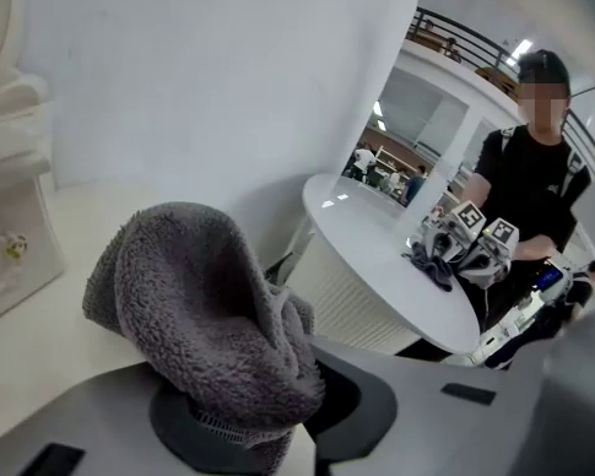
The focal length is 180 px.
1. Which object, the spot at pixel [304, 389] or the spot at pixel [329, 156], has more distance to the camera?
spot at pixel [329, 156]
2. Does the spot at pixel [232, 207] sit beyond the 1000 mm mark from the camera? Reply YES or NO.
NO.
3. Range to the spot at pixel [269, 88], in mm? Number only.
318
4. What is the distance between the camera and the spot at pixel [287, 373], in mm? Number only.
61
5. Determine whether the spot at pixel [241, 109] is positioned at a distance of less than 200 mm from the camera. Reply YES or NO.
NO.
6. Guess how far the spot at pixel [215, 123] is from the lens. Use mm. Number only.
269
